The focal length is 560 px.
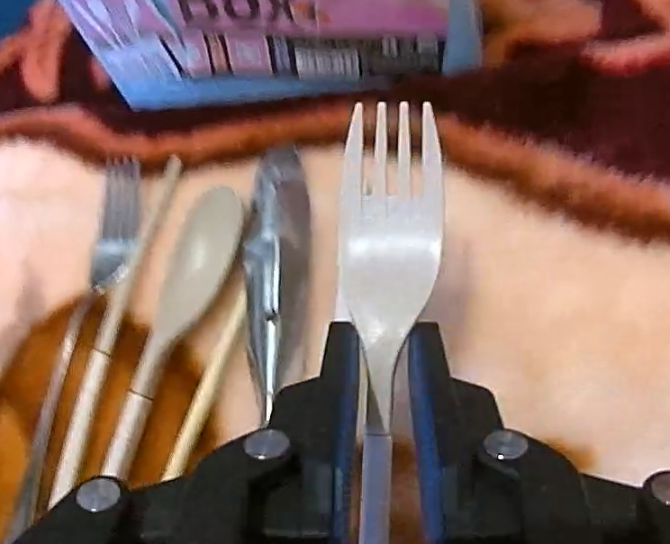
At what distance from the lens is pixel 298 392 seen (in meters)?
0.096

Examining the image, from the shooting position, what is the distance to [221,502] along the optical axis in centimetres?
7.2

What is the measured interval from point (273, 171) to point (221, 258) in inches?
1.64

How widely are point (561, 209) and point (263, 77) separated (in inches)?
5.43

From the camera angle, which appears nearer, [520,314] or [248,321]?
[520,314]

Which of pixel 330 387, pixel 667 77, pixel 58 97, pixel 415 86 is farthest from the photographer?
pixel 58 97

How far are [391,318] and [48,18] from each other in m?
0.419

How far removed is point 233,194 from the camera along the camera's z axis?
19.4 centimetres

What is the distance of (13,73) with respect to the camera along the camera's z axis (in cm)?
34.9

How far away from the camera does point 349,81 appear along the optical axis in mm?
222

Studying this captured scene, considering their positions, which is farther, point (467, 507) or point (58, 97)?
point (58, 97)

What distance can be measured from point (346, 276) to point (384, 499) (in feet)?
0.175

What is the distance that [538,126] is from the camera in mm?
179

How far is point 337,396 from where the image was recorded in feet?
0.308

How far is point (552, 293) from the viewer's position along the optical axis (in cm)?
15.0

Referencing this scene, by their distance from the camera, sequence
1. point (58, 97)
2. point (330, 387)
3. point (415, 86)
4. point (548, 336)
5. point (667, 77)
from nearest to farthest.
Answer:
point (330, 387) → point (548, 336) → point (667, 77) → point (415, 86) → point (58, 97)

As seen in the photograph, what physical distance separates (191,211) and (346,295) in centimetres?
9.3

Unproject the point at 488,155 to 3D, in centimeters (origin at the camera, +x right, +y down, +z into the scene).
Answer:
(5.2, -3.9, 18.0)

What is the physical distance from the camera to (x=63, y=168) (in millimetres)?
256

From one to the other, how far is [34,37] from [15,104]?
7.7 centimetres

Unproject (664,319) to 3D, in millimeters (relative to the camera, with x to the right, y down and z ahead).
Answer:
(91, 16, 135)

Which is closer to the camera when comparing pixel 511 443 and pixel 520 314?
pixel 511 443

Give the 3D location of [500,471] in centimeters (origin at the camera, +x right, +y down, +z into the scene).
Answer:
(2.4, 3.1, 7.7)
